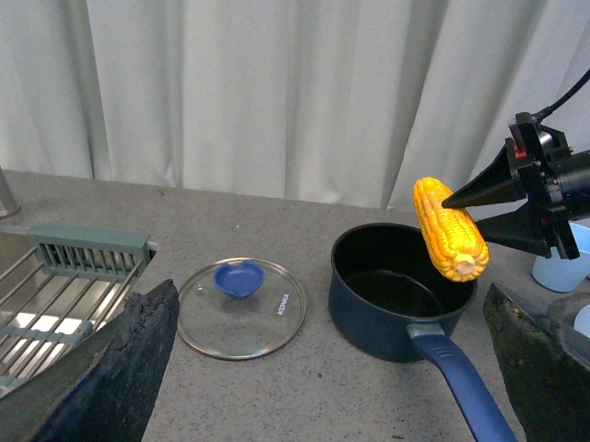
Question: Estimate how far from the lens the spot at pixel (x=241, y=379) is. In cm, please. Digits only.
Answer: 39.4

Question: farther from camera: the spot at pixel (x=279, y=279) or the spot at pixel (x=17, y=145)?
Answer: spot at pixel (x=17, y=145)

Question: What's the spatial distance between the spot at pixel (x=241, y=379) and the spot at pixel (x=298, y=125), in cm? Digits only.
Answer: 43.8

Question: I'm checking: the spot at pixel (x=217, y=339) further than 70 centimeters from the camera? True or false?
Answer: false

Question: Tell me the distance from the camera to the spot at pixel (x=298, y=125). In cm, please. Digits only.
Answer: 65.6

Question: Which is the more distant of the spot at pixel (x=312, y=420) and the spot at pixel (x=153, y=42)?
Answer: spot at pixel (x=153, y=42)

Question: Give me the direct distance from the spot at pixel (x=312, y=420) to the spot at pixel (x=153, y=42). In cm, please. Digits only.
Answer: 59.8

